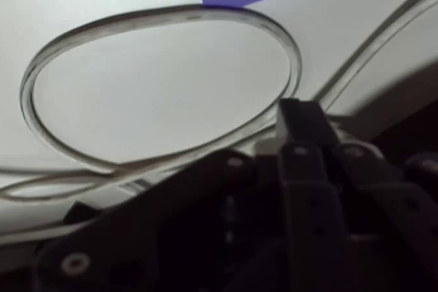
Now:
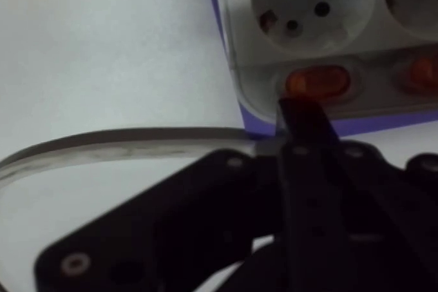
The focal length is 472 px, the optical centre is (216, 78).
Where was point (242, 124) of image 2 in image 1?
[201, 0]
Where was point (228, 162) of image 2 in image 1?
on the gripper
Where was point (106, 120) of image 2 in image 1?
[115, 8]
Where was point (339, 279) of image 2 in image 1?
on the gripper
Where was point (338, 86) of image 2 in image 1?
out of view
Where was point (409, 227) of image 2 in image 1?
on the gripper
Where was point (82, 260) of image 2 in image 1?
on the gripper
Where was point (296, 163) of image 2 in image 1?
on the gripper
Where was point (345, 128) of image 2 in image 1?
out of view
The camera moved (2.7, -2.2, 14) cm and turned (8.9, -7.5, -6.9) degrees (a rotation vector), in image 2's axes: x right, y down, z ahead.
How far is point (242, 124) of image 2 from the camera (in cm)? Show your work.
In image 1: (201, 0)
Lens distortion: small
With the camera's turn undone = (201, 0) rotated by (-8.9, 7.5, 6.9) degrees = (268, 76)
Disparity in y = 76 − 124 = -48 px
Pixels from centre = 76 − 78 = -2 px
Depth = (focal length × move down − pixels from centre × move ahead) / disparity = (472 × (-2.2) − (-2) × 14) / (-48) = (-1038.4 − (-28)) / (-48) = -1010.4 / (-48) = 21.1 cm
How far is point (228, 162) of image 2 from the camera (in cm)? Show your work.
In image 1: it moves with the camera, so can't triangulate
Estimated depth ≈ 11.9 cm
